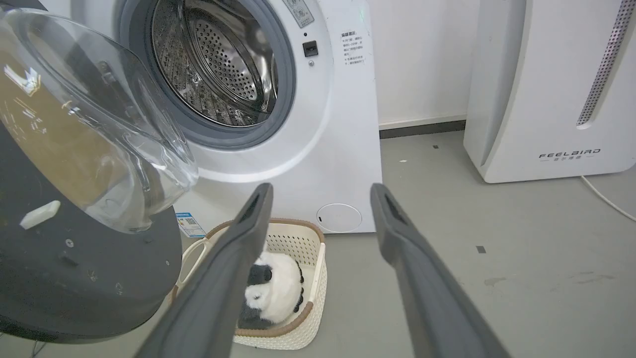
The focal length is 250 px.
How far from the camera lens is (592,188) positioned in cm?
61.5

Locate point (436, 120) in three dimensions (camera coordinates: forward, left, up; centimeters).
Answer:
(94.9, -46.5, 21.4)

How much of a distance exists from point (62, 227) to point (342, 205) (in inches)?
18.97

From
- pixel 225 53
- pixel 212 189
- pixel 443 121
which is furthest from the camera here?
pixel 443 121

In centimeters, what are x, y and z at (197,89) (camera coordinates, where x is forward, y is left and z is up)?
(76.9, 37.8, 27.3)

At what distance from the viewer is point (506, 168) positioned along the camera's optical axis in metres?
0.662

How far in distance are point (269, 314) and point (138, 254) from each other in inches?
11.84

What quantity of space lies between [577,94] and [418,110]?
470mm

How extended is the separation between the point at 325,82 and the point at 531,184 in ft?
2.217

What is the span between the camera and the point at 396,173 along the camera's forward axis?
0.852 meters

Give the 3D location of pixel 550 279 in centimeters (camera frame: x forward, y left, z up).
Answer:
(48.2, -48.1, -21.4)

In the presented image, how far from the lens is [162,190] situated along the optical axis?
285 mm

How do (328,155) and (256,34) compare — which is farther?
(256,34)

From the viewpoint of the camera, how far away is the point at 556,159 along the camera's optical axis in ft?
2.028

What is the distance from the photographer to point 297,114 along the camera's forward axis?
47.3 cm

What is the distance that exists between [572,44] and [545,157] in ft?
0.946

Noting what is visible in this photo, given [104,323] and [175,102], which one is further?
[175,102]

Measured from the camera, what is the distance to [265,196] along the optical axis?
10.0cm

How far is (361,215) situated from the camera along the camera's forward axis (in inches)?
23.55

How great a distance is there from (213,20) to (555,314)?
1.088m

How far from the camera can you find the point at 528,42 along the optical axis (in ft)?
1.513

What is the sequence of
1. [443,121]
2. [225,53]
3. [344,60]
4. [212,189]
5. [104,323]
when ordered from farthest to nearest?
[443,121], [225,53], [212,189], [344,60], [104,323]

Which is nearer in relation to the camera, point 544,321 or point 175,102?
point 544,321
